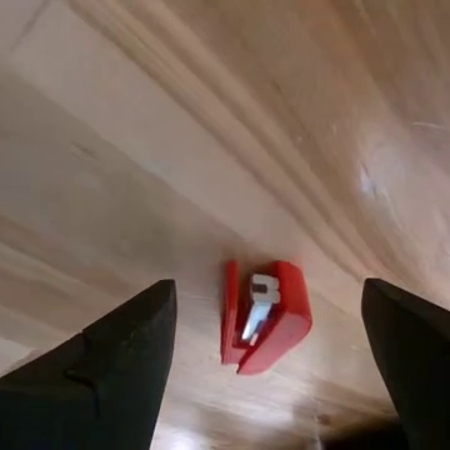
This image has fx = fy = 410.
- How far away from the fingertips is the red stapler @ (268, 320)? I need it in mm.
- 10 millimeters.
